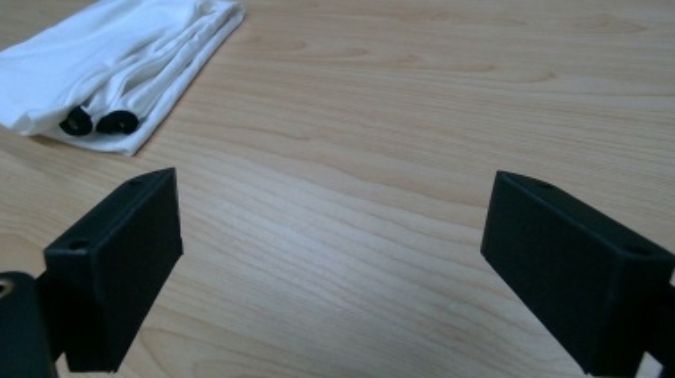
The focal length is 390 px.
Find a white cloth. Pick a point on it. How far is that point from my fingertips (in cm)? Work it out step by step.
Where the fingertips would meet: pixel (326, 186), depth ≈ 11.2 cm
White cloth: pixel (116, 61), depth ≈ 27.1 cm
Forward = object depth − fingertip depth = 27.1 − 11.2 = 15.9 cm
Right of the fingertips ≈ -13.4 cm
Down from the fingertips ≈ -7.8 cm
Total distance = √(forward² + right² + down²) = √(15.9² + (-13.4)² + (-7.8)²) = 22.2 cm
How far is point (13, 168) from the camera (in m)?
0.257
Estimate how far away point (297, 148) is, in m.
0.224
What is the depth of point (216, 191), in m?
0.212
